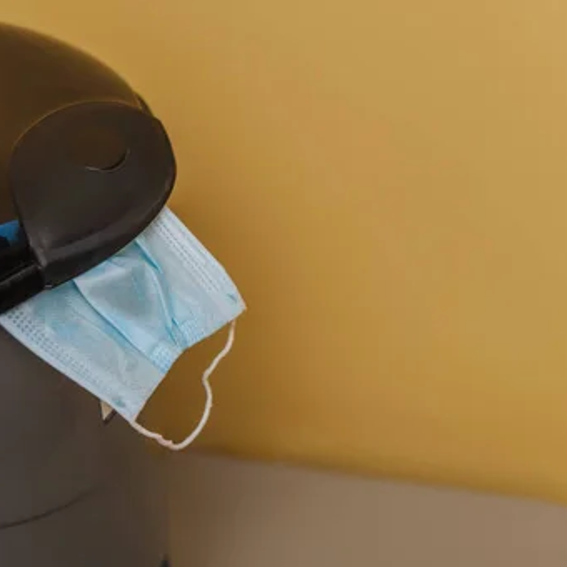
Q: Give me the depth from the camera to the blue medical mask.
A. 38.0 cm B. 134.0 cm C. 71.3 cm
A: C
